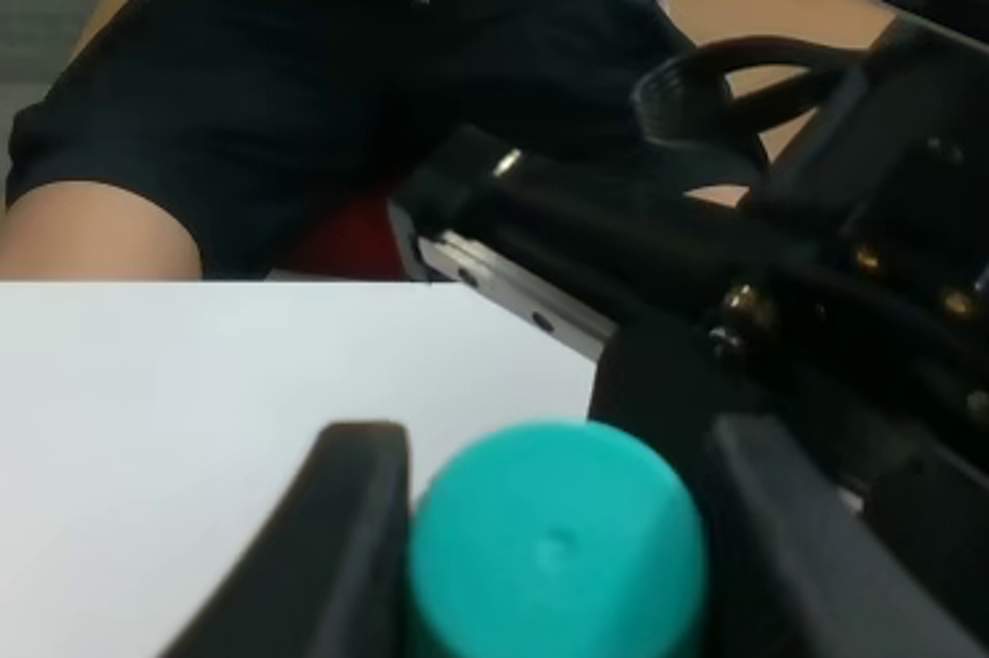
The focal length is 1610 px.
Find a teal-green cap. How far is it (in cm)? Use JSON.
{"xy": [558, 560], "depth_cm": 10.5}
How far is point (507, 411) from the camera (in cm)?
63.1
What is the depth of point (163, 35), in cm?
113.5
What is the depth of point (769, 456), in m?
0.105
